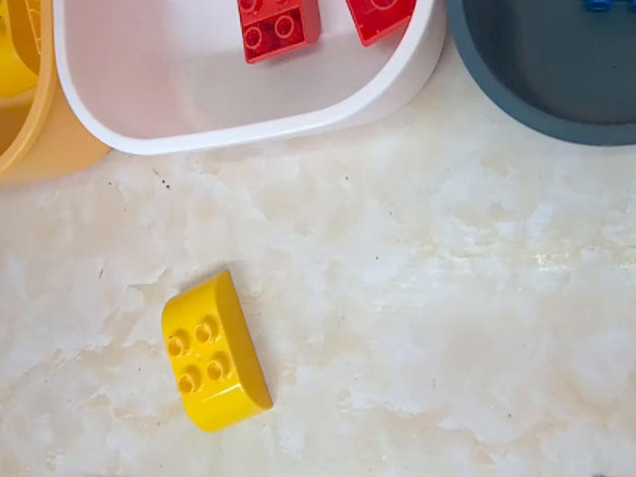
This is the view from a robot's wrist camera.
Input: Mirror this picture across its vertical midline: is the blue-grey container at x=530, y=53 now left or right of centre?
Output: left
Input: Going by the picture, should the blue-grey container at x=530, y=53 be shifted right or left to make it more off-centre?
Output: right
